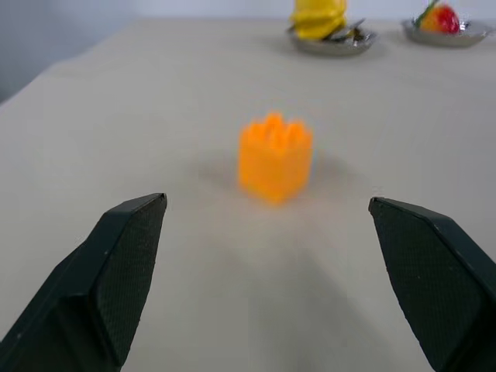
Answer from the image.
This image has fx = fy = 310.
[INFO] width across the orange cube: 1.9 in
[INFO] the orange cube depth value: 7.4 in
